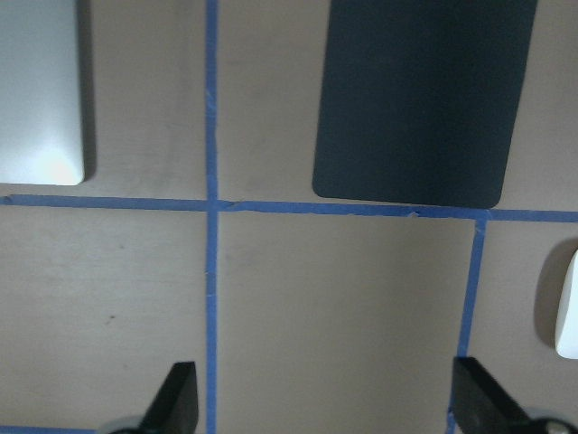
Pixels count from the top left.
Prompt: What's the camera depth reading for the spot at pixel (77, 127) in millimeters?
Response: 339

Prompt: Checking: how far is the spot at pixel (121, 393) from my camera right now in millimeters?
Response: 401

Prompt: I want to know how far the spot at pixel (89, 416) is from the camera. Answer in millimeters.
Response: 407

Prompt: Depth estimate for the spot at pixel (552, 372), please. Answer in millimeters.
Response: 392

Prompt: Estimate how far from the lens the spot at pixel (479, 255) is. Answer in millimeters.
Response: 366

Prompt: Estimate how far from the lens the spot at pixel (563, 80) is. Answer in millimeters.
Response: 331

